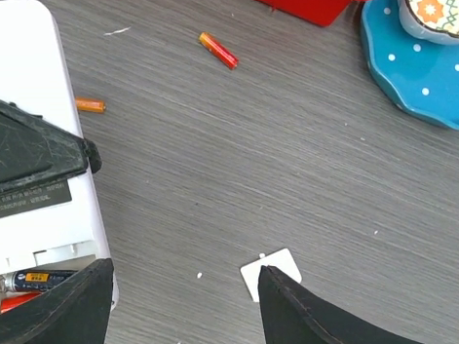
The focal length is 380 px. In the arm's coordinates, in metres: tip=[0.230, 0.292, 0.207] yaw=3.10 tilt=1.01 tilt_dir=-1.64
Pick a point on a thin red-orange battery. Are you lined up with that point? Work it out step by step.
Thin red-orange battery: pixel (206, 39)
Where the gripper would land if lowered vertically: (176, 276)
Gap right in the picture ≈ 0.023 m
Gap up in the picture ≈ 0.217 m
Picture right, in the arm's axes = (cos(yaw), sin(yaw)) = (cos(3.10), sin(3.10)) = (-0.999, 0.042)
Picture up, in the arm's axes = (-sin(yaw), cos(yaw)) = (-0.042, -0.999)
Move = gap right * picture right + gap up * picture up = 0.023 * (-0.999, 0.042) + 0.217 * (-0.042, -0.999) = (-0.032, -0.216) m
Target = tip + move = (0.230, 0.292) + (-0.032, -0.216) = (0.198, 0.076) m
Length of the move = sqrt((-0.032)^2 + (-0.216)^2) = 0.218 m
Lined up (within 0.02 m)? 0.218 >= 0.02, so no
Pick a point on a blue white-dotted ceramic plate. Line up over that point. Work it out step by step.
Blue white-dotted ceramic plate: pixel (446, 85)
Where the gripper would land if lowered vertically: (176, 276)
Gap right in the picture ≈ 0.261 m
Gap up in the picture ≈ 0.188 m
Picture right, in the arm's axes = (cos(yaw), sin(yaw)) = (cos(3.10), sin(3.10)) = (-0.999, 0.042)
Picture up, in the arm's axes = (-sin(yaw), cos(yaw)) = (-0.042, -0.999)
Move = gap right * picture right + gap up * picture up = 0.261 * (-0.999, 0.042) + 0.188 * (-0.042, -0.999) = (-0.269, -0.177) m
Target = tip + move = (0.230, 0.292) + (-0.269, -0.177) = (-0.039, 0.115) m
Length of the move = sqrt((-0.269)^2 + (-0.177)^2) = 0.322 m
Lined up already (within 0.02 m)? 0.322 >= 0.02, so no
